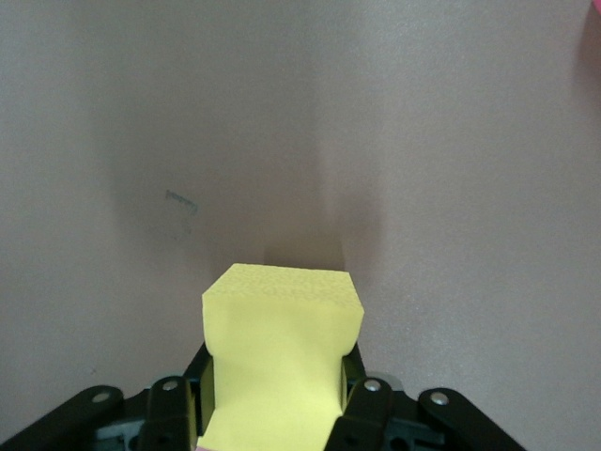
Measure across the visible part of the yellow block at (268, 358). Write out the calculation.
Real span ≈ 4.7 cm
Endpoints: (213, 356), (341, 361)
Apparent span = √((341 - 213)² + (361 - 356)²) = 128 px
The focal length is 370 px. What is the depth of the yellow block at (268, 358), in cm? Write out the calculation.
Depth = focal length × real span / apparent span = 370 × 4.7 / 128 = 13.6 cm
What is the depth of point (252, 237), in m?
0.20
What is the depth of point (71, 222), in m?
0.21
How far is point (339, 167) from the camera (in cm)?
19.0
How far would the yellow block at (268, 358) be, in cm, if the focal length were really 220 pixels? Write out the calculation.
Depth = focal length × real span / apparent span = 220 × 4.7 / 128 = 8.1 cm
